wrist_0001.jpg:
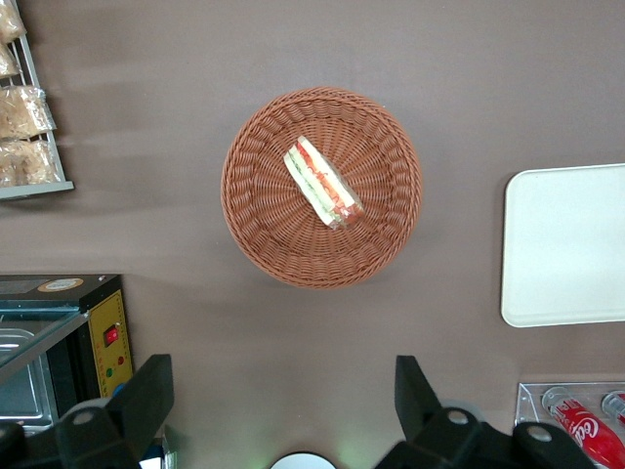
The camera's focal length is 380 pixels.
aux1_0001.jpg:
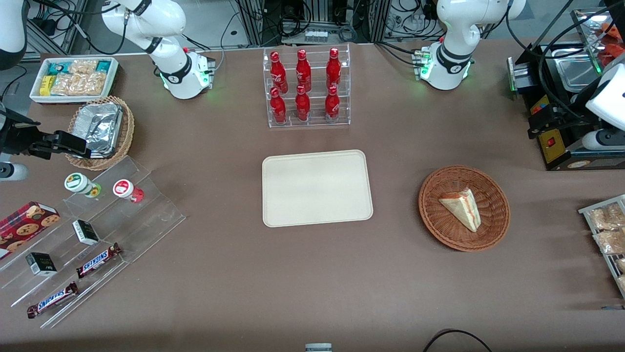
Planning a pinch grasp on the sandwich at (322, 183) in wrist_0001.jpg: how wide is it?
The real width of the sandwich at (322, 183) in wrist_0001.jpg is roughly 5.3 cm.

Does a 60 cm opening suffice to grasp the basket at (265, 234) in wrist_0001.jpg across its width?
Yep

